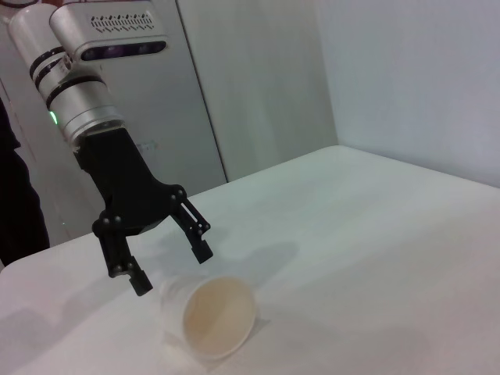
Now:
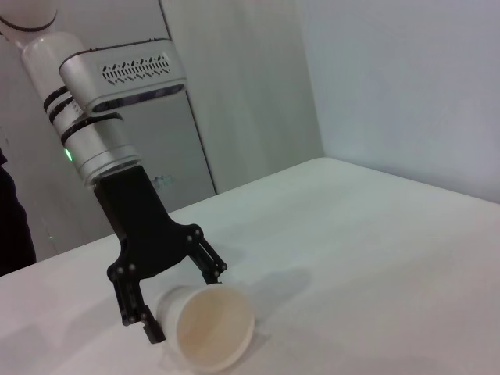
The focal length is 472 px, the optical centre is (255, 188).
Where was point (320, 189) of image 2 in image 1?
[331, 177]
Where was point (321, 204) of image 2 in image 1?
[331, 192]
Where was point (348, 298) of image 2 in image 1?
[355, 284]
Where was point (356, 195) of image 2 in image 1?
[367, 184]
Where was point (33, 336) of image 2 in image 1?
[41, 316]
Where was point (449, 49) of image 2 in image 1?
[466, 34]
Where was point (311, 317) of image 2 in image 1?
[318, 303]
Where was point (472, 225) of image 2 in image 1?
[485, 214]
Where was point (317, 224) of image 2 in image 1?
[327, 212]
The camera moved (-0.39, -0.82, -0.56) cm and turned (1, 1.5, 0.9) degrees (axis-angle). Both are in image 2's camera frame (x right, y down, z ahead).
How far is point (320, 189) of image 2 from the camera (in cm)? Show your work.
Match in image 1: (331, 177)
Lens distortion: small
With the camera's turn undone = (331, 177) rotated by (-1, -1.5, -0.9) degrees = (318, 184)
Parallax in y = 184 - 189 = -5 px, too small to triangulate
Estimated depth: about 77.1 cm
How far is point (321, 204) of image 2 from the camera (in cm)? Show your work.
Match in image 1: (331, 192)
Lens distortion: small
With the camera's turn undone = (331, 192) rotated by (-1, -1.5, -0.9) degrees = (319, 199)
Parallax in y = 199 - 204 = -5 px, too small to triangulate
Estimated depth: about 71.2 cm
